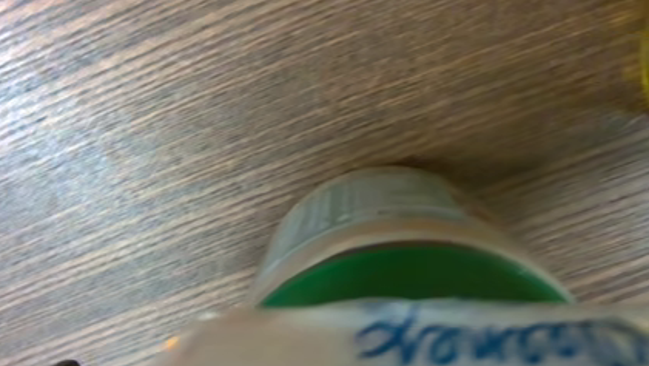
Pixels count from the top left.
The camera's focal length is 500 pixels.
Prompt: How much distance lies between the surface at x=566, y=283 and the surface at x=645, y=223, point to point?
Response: 0.03 m.

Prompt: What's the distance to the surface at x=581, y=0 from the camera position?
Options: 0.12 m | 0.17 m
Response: 0.12 m

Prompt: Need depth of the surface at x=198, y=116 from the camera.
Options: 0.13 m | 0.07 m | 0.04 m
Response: 0.13 m

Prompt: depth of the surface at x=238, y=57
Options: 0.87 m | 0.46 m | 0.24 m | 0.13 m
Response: 0.13 m

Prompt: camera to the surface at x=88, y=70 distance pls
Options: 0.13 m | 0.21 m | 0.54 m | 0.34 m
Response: 0.13 m

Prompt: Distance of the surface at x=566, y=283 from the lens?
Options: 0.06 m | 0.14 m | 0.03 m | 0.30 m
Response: 0.14 m

